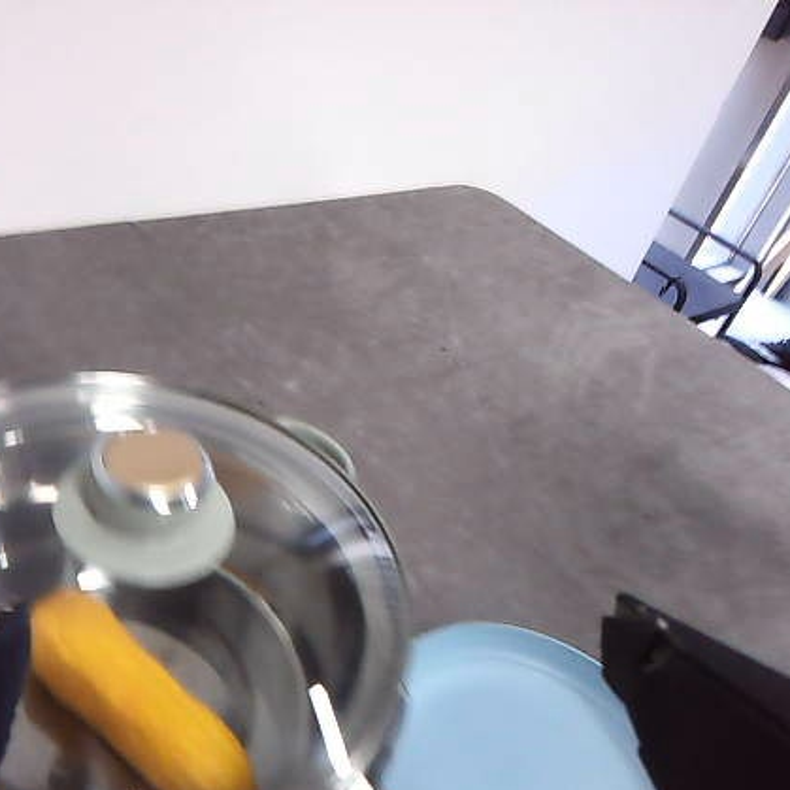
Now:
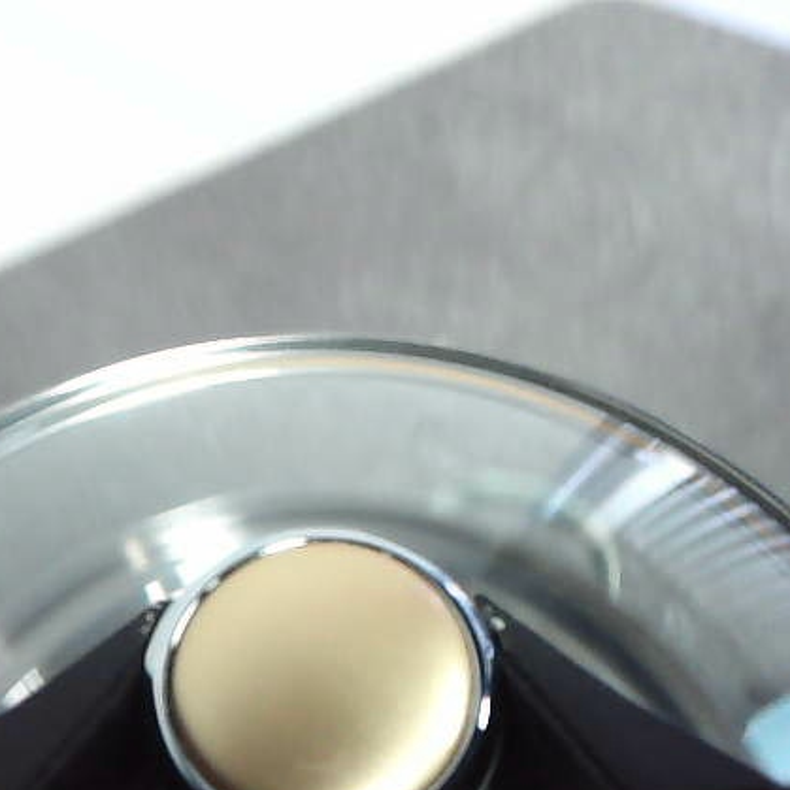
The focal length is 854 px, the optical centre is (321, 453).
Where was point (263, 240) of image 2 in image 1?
[175, 279]
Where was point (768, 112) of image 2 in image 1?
[562, 297]
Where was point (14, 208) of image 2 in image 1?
out of view
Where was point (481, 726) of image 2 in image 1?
moved
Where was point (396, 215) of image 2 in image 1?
[281, 290]
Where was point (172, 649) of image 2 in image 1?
moved
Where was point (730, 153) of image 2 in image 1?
[528, 316]
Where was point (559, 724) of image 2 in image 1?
on the gripper
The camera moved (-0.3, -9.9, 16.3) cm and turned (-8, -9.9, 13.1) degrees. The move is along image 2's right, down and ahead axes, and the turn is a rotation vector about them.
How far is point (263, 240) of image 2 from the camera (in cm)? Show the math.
Same point in image 1: (175, 279)
Lens distortion: small
Corrected for the turn = (175, 279) rotated by (8, 9.9, -13.1) degrees = (270, 178)
Shift in y = 178 − 240 = -62 px
Pixels from centre = 178 − 453 = -275 px
Depth = (focal length × move down − pixels from centre × move ahead) / shift = (854 × (-9.9) − (-275) × 16.3) / (-62) = (-8454.6 − (-4482.5)) / (-62) = -3972.1 / (-62) = 64.1 cm
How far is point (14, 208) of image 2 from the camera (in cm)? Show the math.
Same point in image 1: out of view, so can't triangulate
Depth ≈ 61.3 cm
